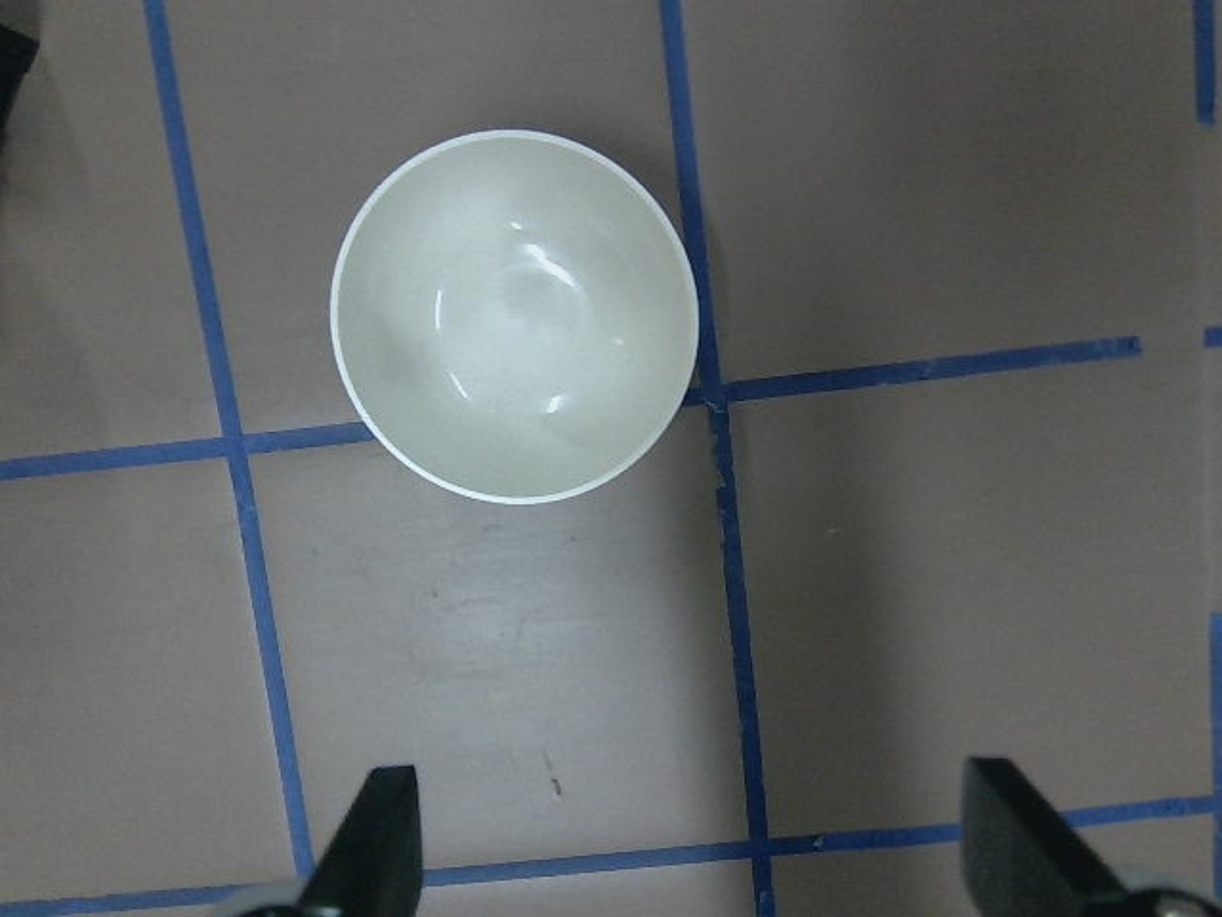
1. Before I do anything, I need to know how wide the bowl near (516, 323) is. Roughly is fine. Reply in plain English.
It's about 0.15m across.
